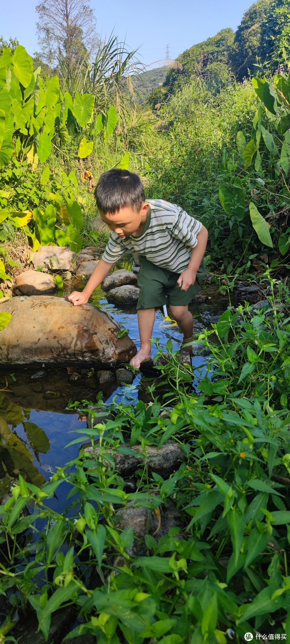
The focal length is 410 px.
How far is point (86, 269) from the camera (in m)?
4.684
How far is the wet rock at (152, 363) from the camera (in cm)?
264.1
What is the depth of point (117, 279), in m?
4.281
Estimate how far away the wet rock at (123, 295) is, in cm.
386.5
